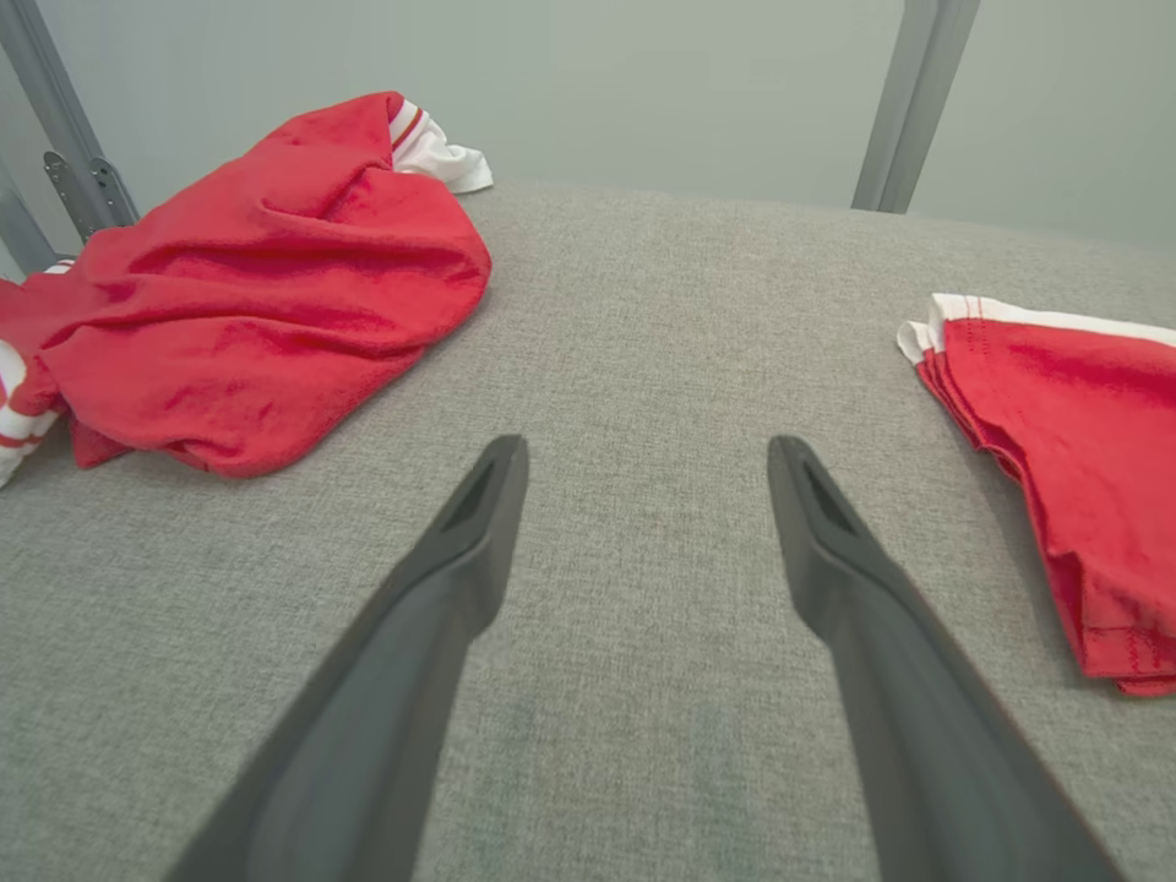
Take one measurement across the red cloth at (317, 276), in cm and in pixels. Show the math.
Real size ≈ 16.4 cm
Edge pixels: (67, 407), (458, 204)
Size in pixels = sqrt((458 - 67)^2 + (407 - 204)^2) = 441 px
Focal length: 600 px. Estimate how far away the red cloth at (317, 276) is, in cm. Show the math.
Distance from the camera = focal length * real size / size in pixels = 600 * 16.4 / 441 = 22.3 cm
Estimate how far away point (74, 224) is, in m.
0.756
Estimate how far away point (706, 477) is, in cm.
20.3
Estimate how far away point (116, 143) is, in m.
0.745
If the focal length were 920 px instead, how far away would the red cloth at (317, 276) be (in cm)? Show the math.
Distance from the camera = focal length * real size / size in pixels = 920 * 16.4 / 441 = 34.2 cm
